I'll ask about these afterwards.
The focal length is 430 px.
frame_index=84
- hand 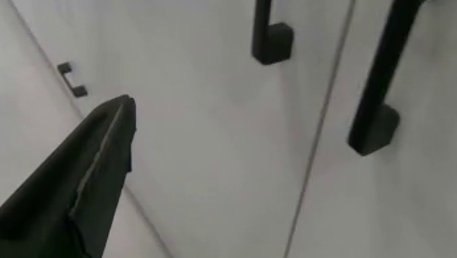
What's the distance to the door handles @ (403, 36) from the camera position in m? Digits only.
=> 0.148
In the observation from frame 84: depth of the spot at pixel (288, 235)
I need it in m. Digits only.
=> 0.306
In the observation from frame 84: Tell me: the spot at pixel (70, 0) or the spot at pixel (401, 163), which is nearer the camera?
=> spot at pixel (401, 163)
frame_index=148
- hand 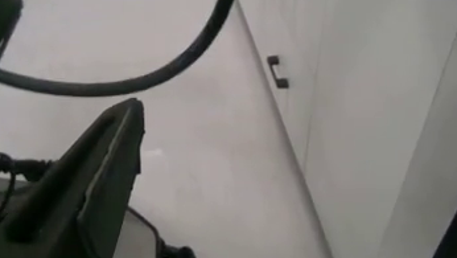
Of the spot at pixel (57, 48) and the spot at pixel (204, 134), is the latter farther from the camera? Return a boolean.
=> false
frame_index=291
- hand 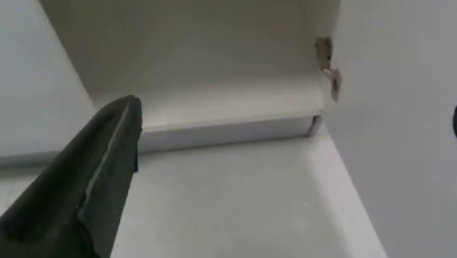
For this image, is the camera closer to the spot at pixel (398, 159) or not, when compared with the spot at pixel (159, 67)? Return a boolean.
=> true
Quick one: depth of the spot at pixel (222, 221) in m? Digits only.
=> 0.739
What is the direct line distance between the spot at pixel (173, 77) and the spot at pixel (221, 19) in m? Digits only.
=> 0.156
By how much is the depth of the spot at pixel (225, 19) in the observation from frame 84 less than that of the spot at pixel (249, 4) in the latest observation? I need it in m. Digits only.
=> 0.553
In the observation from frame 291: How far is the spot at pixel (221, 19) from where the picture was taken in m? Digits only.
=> 0.827
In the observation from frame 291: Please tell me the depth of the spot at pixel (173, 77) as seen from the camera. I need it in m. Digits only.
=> 0.767
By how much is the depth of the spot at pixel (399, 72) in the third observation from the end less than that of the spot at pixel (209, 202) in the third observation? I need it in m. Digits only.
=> 0.581
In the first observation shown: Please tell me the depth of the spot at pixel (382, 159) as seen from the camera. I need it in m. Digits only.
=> 0.204
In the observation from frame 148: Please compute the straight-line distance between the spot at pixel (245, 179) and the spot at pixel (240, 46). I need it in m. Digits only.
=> 0.536
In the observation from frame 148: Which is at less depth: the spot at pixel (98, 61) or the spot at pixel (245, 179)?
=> spot at pixel (245, 179)
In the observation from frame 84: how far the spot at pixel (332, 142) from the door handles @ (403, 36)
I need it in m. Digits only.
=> 0.093
